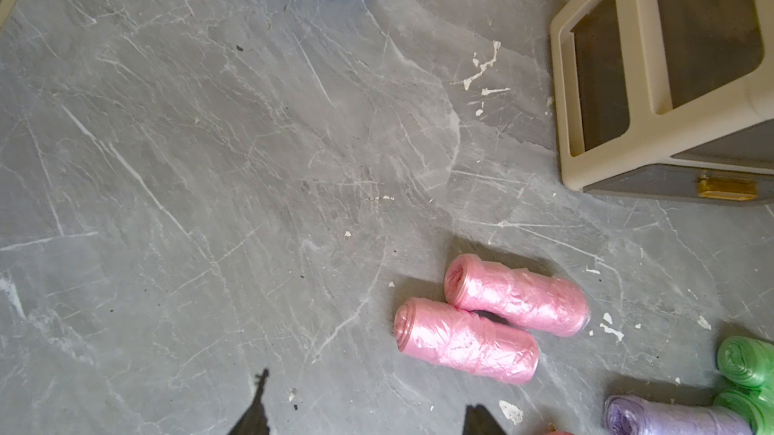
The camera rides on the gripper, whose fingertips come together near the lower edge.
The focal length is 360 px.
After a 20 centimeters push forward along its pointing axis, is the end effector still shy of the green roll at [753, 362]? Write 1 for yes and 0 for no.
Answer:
0
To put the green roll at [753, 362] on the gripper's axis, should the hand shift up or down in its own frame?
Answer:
down
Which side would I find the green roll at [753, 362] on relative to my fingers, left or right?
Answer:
right
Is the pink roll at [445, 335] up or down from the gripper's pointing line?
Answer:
down
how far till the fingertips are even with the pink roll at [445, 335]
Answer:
12.2 centimeters
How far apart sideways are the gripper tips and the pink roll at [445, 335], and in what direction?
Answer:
right by 5.7 centimeters
